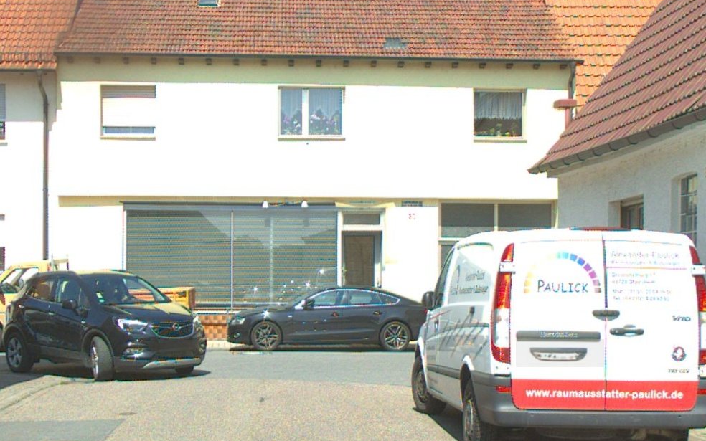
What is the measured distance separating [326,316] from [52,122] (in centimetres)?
828

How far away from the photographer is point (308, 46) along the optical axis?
28.4 metres

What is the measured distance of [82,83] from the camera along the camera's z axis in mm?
27591

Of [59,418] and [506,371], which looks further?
[59,418]

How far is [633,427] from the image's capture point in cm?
944

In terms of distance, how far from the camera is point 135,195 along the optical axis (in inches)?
1087

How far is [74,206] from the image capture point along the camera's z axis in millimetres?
27581

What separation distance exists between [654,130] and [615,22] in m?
18.8

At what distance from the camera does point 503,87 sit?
93.3 feet

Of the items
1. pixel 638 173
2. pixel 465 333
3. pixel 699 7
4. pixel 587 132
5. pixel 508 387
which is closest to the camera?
pixel 508 387

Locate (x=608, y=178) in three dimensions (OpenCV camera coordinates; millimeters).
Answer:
(3546, -548, 16342)

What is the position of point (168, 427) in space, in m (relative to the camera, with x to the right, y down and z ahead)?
(-1.86, 1.99, 11.58)

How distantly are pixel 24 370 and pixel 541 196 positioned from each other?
45.6 feet

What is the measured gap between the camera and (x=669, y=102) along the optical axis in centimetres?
1377

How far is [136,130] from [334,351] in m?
7.94

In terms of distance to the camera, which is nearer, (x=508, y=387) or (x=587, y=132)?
(x=508, y=387)

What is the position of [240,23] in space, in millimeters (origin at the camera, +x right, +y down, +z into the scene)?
(-2869, -4793, 29700)

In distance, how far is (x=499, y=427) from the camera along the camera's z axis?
31.3 feet

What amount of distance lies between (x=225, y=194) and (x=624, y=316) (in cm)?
1933

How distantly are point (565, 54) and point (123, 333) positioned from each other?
15.1m

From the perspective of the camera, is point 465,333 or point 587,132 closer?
point 465,333

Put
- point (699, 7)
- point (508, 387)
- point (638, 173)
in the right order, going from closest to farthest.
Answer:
point (508, 387) < point (638, 173) < point (699, 7)

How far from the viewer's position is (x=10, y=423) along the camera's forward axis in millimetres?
12144
